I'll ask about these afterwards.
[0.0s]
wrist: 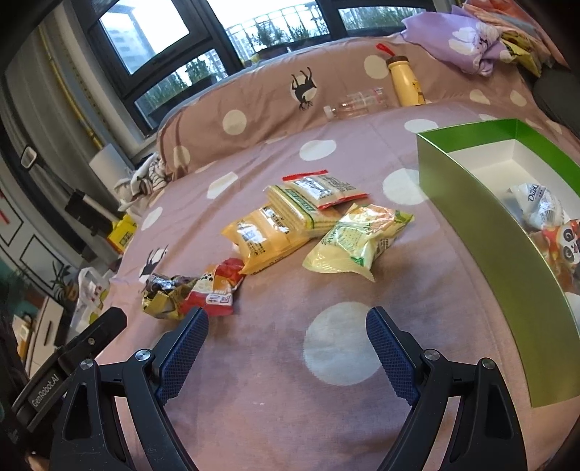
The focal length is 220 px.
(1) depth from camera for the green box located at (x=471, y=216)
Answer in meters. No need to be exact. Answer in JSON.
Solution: {"value_m": 0.14}
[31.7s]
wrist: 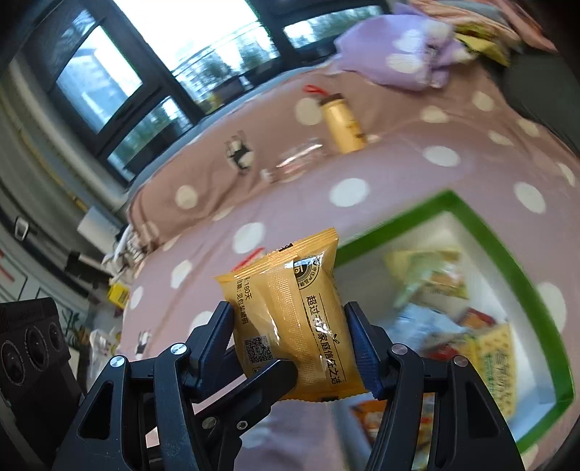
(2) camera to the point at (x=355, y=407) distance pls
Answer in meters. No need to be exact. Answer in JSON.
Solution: {"value_m": 0.18}
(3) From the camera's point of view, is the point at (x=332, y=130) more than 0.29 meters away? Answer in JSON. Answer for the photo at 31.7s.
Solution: {"value": true}
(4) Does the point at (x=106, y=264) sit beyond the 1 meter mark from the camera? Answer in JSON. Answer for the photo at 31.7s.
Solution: {"value": false}
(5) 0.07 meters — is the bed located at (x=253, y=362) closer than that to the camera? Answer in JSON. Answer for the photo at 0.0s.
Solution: {"value": false}
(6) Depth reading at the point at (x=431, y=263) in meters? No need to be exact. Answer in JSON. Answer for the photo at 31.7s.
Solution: {"value_m": 0.20}
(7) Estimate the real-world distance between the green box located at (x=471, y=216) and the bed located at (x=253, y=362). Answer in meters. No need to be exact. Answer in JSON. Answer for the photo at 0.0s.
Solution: {"value_m": 0.23}
